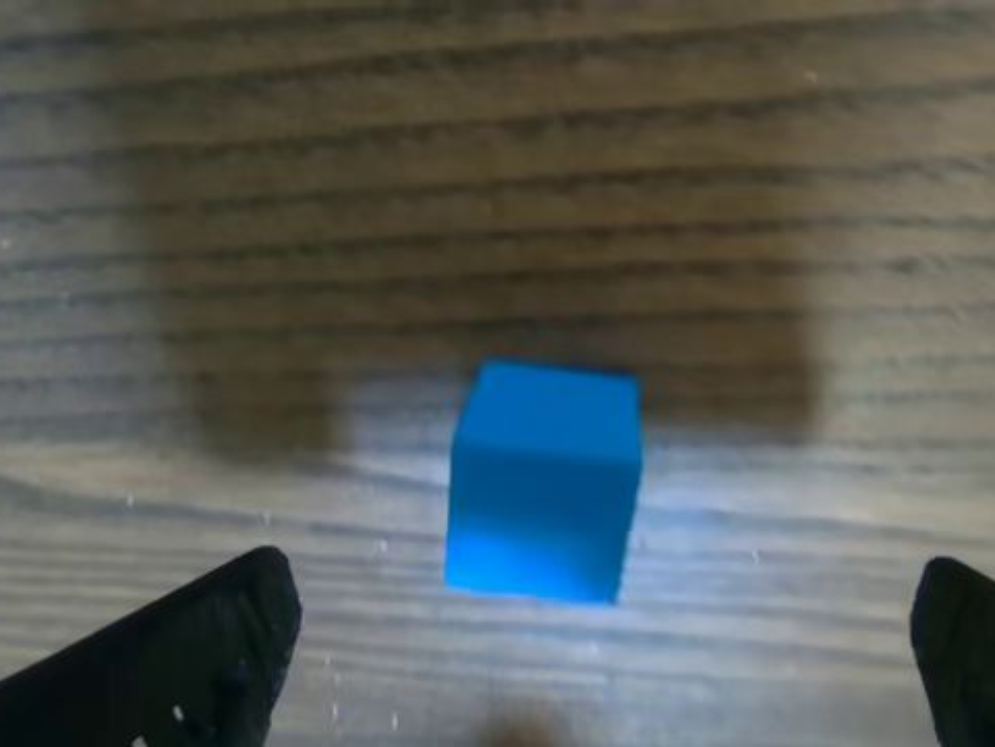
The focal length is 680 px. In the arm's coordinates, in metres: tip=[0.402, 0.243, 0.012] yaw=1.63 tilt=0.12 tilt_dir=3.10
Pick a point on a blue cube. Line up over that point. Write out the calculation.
Blue cube: pixel (546, 453)
Going straight down, the gripper lands at: (602, 589)
Offset right in the picture ≈ -0.008 m
Offset up in the picture ≈ 0.021 m
Picture right, in the arm's axes = (cos(yaw), sin(yaw)) = (cos(1.63), sin(1.63)) = (-0.059, 0.998)
Picture up, in the arm's axes = (-sin(yaw), cos(yaw)) = (-0.998, -0.059)
Move = offset right × picture right + offset up × picture up = -0.008 × (-0.059, 0.998) + 0.021 × (-0.998, -0.059) = (-0.020, -0.009) m
Target = tip + move = (0.402, 0.243) + (-0.020, -0.009) = (0.382, 0.234) m
Length of the move = √((-0.020)² + (-0.009)²) = 0.022 m
Already lined up (within 0.02 m)? 0.022 ≥ 0.02, so no
